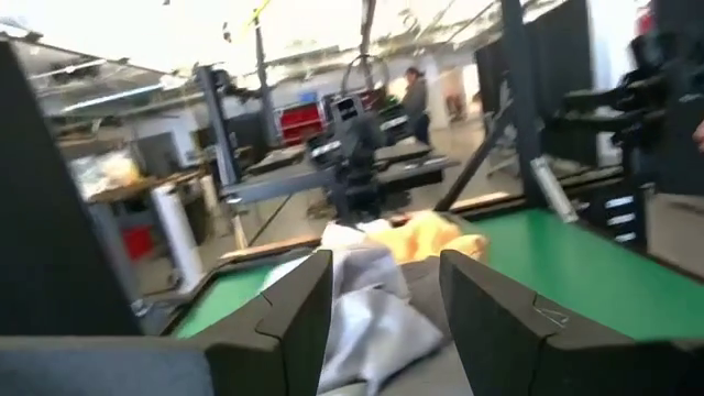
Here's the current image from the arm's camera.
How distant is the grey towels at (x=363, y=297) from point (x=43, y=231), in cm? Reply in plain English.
I get 173 cm.

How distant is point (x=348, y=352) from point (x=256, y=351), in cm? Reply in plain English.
I get 19 cm.

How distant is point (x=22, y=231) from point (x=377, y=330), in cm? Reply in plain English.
I get 173 cm.

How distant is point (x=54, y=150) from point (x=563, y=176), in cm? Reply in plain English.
I get 192 cm.

